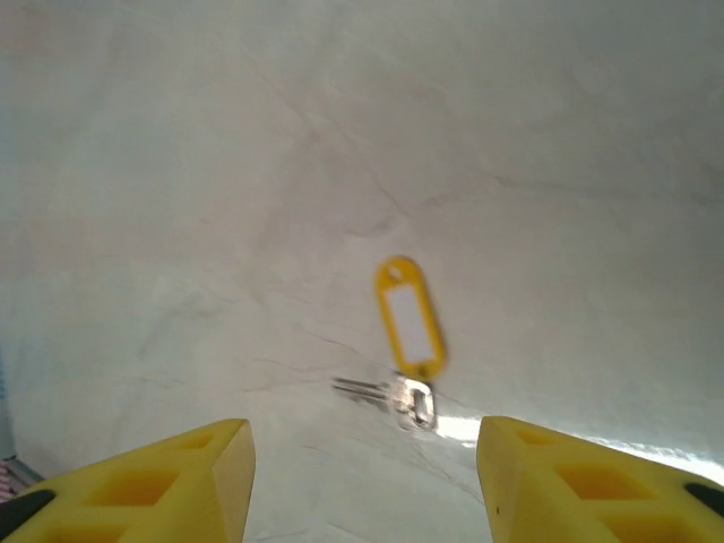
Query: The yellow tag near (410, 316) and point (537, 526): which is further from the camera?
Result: The yellow tag near (410, 316), I'd say.
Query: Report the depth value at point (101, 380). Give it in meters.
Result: The depth is 0.382 meters.
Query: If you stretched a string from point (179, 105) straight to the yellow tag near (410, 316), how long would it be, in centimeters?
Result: Close to 18.9 centimeters.
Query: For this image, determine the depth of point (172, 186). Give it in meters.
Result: Depth: 0.273 meters.
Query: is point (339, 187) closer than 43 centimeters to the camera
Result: Yep.
